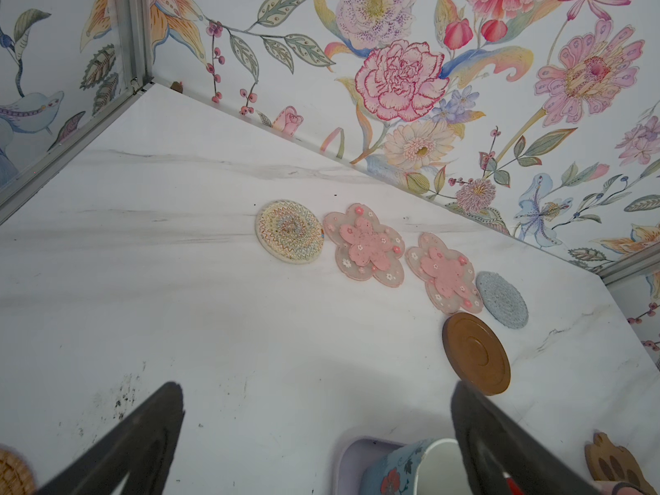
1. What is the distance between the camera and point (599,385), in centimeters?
51.0 cm
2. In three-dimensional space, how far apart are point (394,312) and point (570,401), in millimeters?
318 mm
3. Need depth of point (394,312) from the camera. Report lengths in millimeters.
408 mm
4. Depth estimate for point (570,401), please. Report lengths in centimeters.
45.8 cm
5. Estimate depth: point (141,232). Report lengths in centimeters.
31.4 cm
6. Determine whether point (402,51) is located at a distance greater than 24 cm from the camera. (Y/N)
Y
